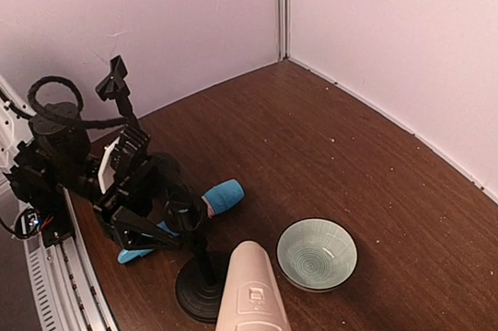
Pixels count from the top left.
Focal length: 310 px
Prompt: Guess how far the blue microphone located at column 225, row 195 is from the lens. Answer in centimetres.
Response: Looking through the camera, the blue microphone located at column 225, row 195 is about 50.7 centimetres away.

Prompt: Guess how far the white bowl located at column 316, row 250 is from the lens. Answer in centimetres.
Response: Looking through the camera, the white bowl located at column 316, row 250 is about 45.3 centimetres away.

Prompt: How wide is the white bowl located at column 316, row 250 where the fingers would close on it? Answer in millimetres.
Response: The breadth of the white bowl located at column 316, row 250 is about 109 millimetres.

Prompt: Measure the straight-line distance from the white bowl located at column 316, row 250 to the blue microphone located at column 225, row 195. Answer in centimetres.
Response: As the crow flies, the white bowl located at column 316, row 250 to the blue microphone located at column 225, row 195 is 17.0 centimetres.

